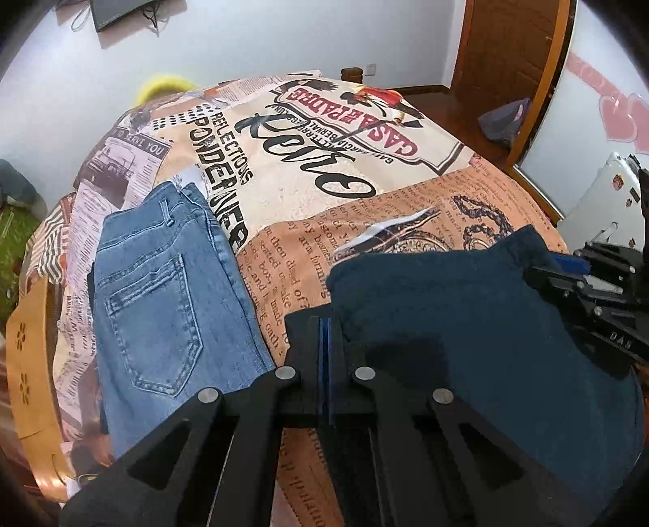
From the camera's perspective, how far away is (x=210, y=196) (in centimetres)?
31.4

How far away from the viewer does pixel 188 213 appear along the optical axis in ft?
0.830

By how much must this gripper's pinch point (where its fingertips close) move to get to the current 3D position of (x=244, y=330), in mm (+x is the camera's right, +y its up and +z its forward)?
(-60, -17, 45)

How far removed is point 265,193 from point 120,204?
0.284m

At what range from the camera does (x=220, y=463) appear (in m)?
0.047

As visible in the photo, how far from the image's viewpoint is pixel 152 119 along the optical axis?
0.333 metres

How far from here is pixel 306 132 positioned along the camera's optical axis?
33.4 cm

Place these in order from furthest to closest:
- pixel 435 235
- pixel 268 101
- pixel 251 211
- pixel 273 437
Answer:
pixel 268 101 > pixel 251 211 > pixel 435 235 > pixel 273 437

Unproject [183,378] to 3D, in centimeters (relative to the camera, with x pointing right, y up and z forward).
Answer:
(-12.0, -9.8, 17.0)

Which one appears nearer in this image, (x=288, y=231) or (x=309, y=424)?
(x=309, y=424)

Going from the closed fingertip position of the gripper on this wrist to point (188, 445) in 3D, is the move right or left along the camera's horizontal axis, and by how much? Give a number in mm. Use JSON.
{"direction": "left", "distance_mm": 34}

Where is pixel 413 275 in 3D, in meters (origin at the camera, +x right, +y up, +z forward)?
(0.047, -0.007, 0.127)

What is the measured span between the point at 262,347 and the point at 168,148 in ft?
1.198

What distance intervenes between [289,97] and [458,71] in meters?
2.008

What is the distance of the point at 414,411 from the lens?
61mm

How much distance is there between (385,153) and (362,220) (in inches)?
5.42

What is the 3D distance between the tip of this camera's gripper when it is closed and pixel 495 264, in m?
0.127

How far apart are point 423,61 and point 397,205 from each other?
79.26 inches

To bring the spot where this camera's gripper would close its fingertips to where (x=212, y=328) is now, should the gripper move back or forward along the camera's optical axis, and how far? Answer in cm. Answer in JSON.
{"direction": "forward", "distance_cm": 5.3}

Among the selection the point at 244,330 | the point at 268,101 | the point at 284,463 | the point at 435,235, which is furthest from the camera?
the point at 268,101

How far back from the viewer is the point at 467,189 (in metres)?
0.259

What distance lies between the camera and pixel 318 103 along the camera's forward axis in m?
0.361

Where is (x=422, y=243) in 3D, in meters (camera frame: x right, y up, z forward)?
(0.088, 0.017, 0.212)

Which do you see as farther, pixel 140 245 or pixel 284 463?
pixel 140 245

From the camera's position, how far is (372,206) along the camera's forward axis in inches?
9.56

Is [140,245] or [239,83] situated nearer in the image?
[140,245]

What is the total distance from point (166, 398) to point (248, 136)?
1.223ft
